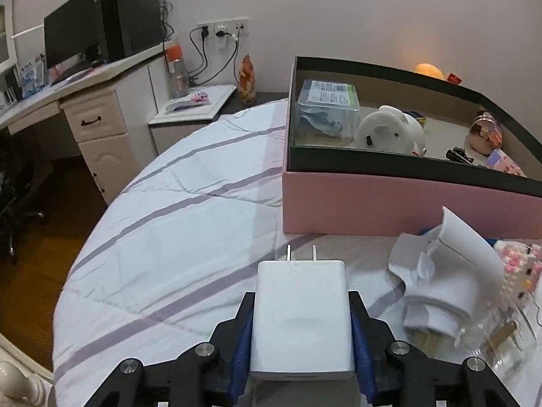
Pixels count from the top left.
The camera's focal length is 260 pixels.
> Sweeping your eyes across this photo in one direction, from which side, right or left, should you start so that the white charger is seen before the white animal toy?
left
> First claim: the white charger is nearer the camera than the white animal toy. Second claim: the white animal toy is nearer the camera than the white charger. Which is true, the second claim or the first claim?
the first claim
> A vertical line sweeps across the photo from left to right. Which does it reach last, the white charger or the white animal toy?
the white animal toy
> Suppose you skip the white animal toy except when it is nearer the camera than the white charger. Do you skip the white animal toy?
yes
> When handing tools across in bottom-to-top image order, which of the white animal toy or the white charger passes over first?
the white charger
> Pulling the pink box at (423,202) toward the side edge of the photo it's closest to: left or right?
right
